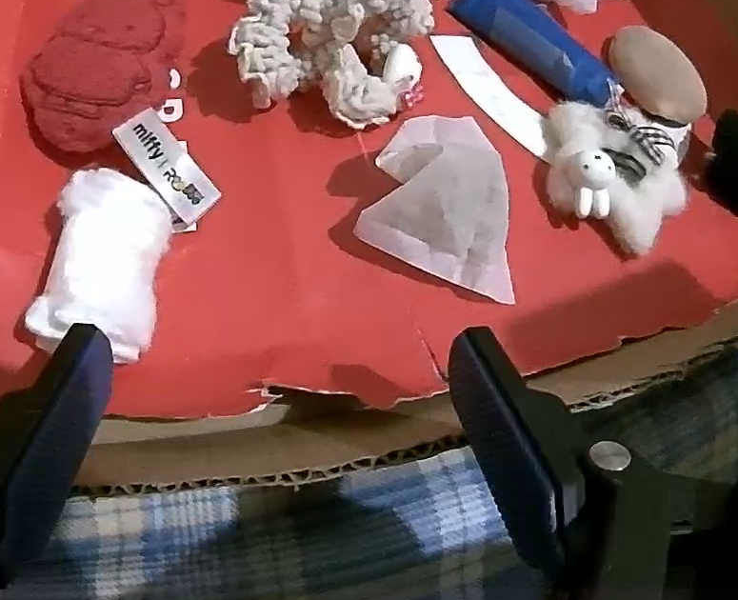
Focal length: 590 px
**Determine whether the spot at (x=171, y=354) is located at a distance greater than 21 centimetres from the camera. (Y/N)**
N

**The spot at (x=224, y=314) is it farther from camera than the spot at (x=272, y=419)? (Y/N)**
Y

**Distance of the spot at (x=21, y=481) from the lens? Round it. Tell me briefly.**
Approximately 7 centimetres.

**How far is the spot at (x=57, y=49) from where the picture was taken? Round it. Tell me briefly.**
Close to 14 centimetres.

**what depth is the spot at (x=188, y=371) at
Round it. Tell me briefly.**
Looks like 15 centimetres.

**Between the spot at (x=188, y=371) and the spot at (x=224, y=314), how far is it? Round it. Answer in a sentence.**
I get 2 centimetres.

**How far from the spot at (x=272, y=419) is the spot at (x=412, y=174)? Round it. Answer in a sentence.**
That's roughly 7 centimetres.

